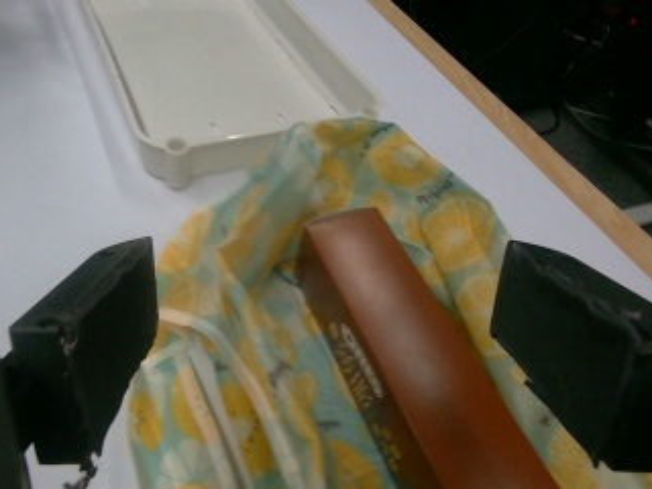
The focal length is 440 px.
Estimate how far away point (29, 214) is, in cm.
29.1
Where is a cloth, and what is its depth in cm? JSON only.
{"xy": [247, 420], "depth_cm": 21.5}
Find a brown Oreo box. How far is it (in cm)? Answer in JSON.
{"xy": [451, 441], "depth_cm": 19.1}
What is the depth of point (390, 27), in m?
0.547
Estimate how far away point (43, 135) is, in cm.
33.7
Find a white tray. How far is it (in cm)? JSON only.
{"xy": [229, 72], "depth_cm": 42.5}
